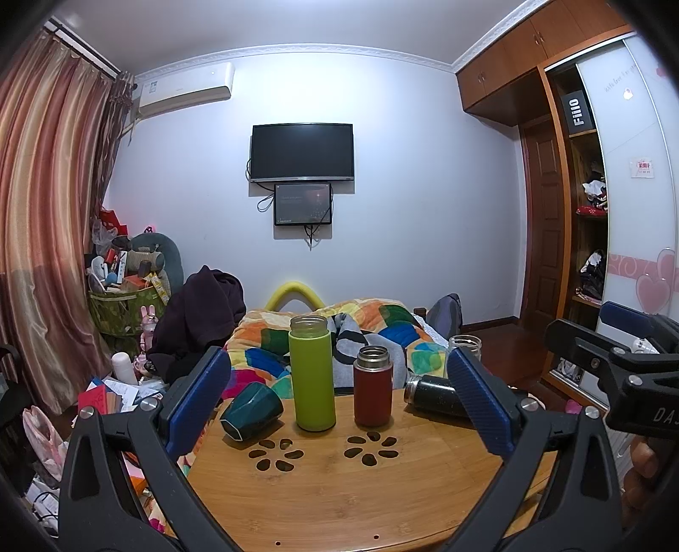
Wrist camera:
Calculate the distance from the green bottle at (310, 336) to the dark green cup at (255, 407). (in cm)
14.0 cm
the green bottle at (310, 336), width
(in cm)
5.9 cm
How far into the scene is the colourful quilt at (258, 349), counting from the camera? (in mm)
842 mm
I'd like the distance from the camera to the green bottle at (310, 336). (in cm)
34.7 cm
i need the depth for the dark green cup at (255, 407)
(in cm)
33.5 cm
